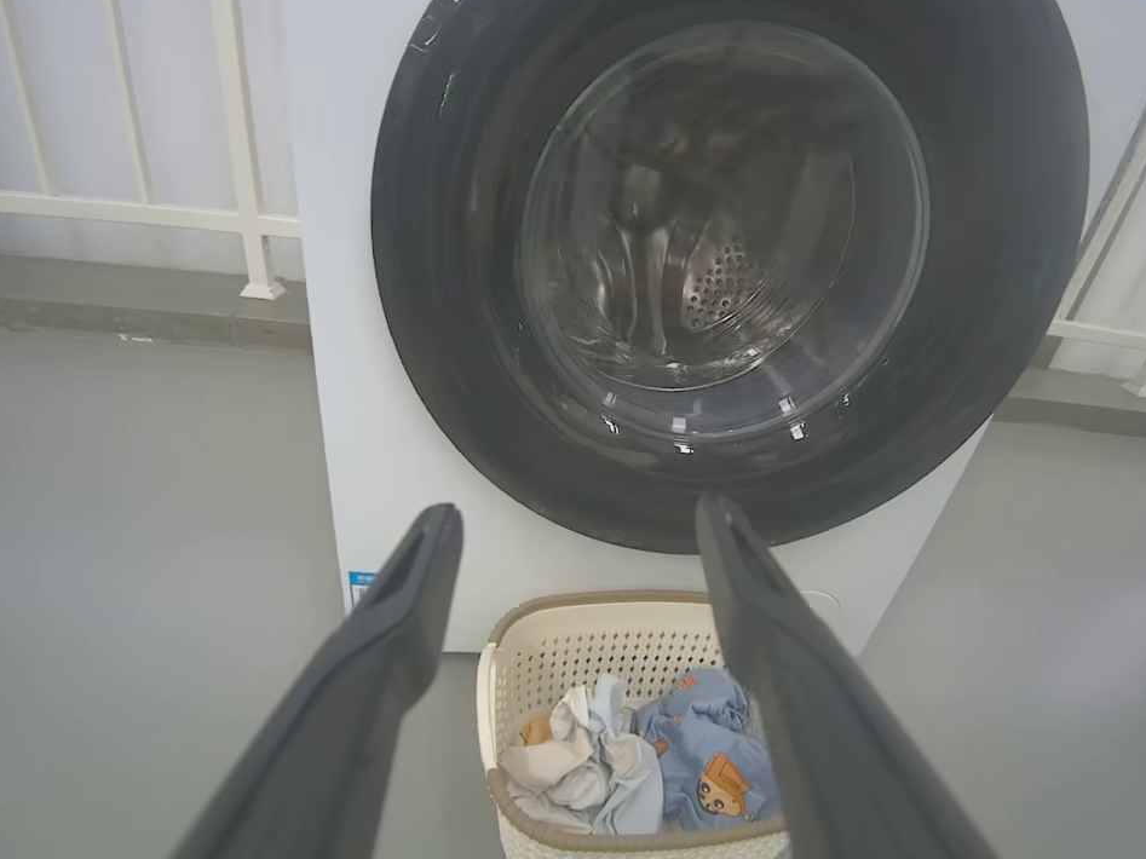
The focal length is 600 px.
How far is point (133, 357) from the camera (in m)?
1.114
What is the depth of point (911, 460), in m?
0.476
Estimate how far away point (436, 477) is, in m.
0.503
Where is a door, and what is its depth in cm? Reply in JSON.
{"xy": [427, 290], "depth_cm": 40.4}
